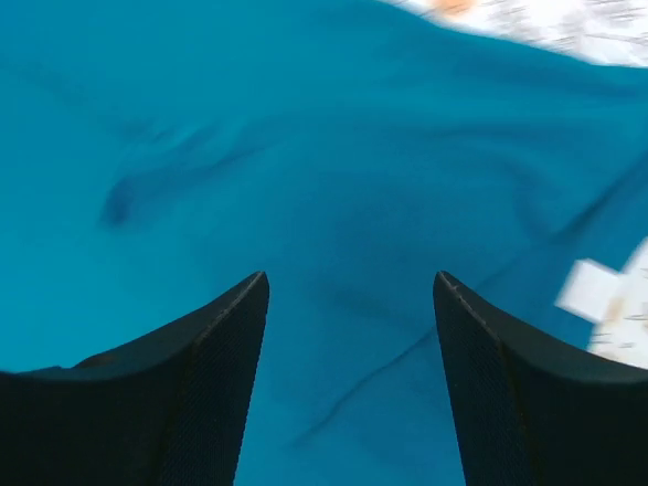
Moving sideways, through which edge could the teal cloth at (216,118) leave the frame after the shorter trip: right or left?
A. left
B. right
A. left
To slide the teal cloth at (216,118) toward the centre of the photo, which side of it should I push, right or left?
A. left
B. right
A. left
